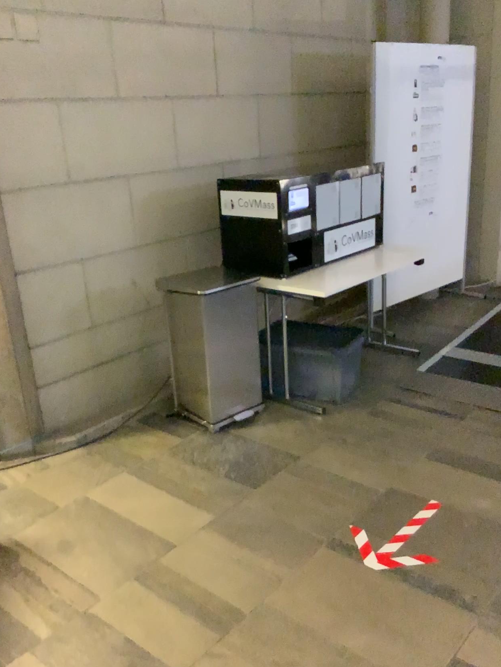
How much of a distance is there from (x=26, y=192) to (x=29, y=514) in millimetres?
1508

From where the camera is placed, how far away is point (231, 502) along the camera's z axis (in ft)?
8.94

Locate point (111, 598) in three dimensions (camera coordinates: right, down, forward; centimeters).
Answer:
(-48, 91, 221)

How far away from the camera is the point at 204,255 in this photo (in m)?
4.08

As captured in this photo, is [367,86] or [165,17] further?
[367,86]

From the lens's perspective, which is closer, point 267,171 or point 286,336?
point 286,336

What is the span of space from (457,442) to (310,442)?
71 centimetres

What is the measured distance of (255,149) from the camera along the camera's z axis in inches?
173

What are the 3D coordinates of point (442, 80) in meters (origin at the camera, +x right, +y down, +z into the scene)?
(1.42, -1.87, 4.77)

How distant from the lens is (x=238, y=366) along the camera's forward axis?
3461mm

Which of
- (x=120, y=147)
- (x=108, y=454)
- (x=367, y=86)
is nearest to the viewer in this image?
(x=108, y=454)

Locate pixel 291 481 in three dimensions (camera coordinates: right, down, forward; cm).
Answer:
(18, 66, 285)

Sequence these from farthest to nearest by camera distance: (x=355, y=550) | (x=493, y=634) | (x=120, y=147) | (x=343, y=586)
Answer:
(x=120, y=147)
(x=355, y=550)
(x=343, y=586)
(x=493, y=634)

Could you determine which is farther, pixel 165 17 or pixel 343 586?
pixel 165 17

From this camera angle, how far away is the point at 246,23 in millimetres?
4102

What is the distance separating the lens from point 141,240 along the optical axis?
3735 mm

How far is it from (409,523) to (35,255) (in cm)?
216

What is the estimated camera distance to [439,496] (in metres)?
2.66

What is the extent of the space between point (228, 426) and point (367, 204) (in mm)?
1622

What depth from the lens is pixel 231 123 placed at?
4162 mm

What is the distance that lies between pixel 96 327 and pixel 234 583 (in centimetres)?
181

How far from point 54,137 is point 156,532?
1.96m

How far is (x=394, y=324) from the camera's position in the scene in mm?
4801
